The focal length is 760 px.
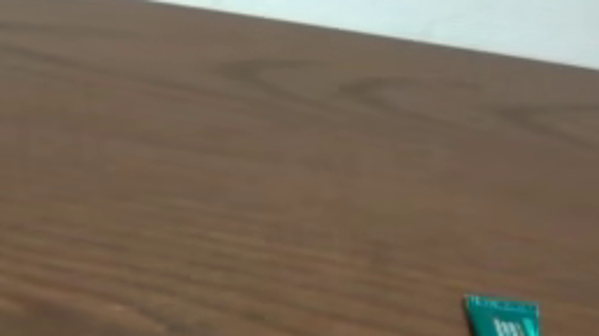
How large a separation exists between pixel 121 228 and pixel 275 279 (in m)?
0.08

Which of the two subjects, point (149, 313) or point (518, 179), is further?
point (518, 179)

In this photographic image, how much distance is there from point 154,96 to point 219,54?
7.8cm

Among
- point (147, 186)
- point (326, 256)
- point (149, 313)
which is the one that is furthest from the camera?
point (147, 186)

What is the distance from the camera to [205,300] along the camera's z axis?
0.34 meters

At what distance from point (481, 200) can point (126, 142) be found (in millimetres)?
207

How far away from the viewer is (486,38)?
0.61 meters

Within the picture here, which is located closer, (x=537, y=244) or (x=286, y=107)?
(x=537, y=244)

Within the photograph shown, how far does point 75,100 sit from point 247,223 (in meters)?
0.15

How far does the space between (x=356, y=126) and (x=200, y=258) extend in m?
0.17

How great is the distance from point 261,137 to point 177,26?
15.4 cm

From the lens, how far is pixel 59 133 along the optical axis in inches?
16.83

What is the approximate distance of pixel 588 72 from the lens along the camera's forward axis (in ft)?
2.01

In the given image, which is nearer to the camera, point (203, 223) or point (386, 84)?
point (203, 223)

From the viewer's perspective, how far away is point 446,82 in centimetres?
56.0

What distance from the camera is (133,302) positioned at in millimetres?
328

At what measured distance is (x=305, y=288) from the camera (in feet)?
1.16

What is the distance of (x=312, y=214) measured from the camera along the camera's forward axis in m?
0.40

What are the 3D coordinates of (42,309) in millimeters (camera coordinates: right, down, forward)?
(-110, 61, 316)

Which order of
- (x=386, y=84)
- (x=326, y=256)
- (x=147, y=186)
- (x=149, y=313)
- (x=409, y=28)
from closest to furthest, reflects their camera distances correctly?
(x=149, y=313)
(x=326, y=256)
(x=147, y=186)
(x=386, y=84)
(x=409, y=28)

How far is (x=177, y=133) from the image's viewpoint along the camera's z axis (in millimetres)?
447

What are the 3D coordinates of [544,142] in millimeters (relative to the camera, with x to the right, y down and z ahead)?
(161, -16, 507)

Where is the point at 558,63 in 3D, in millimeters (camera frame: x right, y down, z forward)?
(207, -83, 618)
